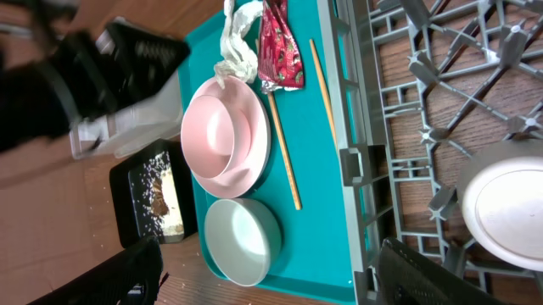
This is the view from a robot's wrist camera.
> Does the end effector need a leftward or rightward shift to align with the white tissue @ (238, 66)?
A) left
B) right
A)
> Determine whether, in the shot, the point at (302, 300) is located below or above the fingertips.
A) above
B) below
B)
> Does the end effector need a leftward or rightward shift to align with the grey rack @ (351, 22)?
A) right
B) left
A)
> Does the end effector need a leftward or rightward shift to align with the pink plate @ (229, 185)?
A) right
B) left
B)
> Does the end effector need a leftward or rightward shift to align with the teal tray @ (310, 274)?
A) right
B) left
A)
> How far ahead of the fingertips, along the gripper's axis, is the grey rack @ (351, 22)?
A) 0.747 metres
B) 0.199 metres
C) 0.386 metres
B)
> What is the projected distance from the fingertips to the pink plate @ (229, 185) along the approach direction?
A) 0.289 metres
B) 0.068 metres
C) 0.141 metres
A)
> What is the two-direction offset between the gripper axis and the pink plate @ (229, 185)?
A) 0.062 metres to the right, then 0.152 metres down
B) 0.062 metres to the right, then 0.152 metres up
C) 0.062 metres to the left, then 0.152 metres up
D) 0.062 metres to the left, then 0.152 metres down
D)
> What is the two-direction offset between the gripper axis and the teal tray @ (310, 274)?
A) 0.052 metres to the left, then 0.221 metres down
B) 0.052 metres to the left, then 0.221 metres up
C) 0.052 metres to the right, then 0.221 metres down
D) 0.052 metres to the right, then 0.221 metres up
C)
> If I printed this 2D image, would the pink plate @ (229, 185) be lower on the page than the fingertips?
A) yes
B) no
B)
